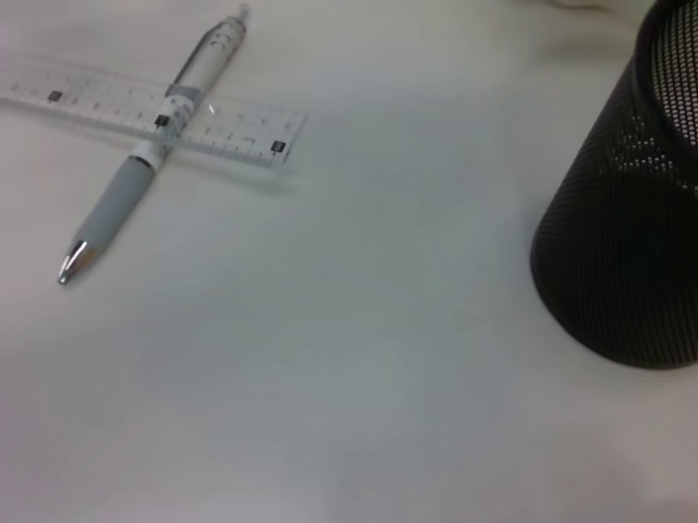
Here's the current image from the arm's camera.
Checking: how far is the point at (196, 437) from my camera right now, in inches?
Roughly 8.5 inches.
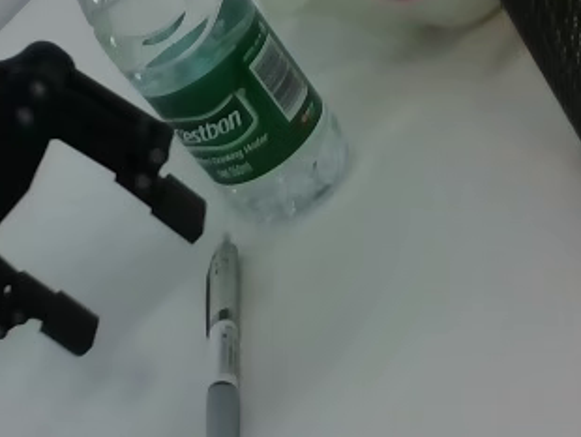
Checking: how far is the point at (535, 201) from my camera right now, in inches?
Roughly 16.2 inches.
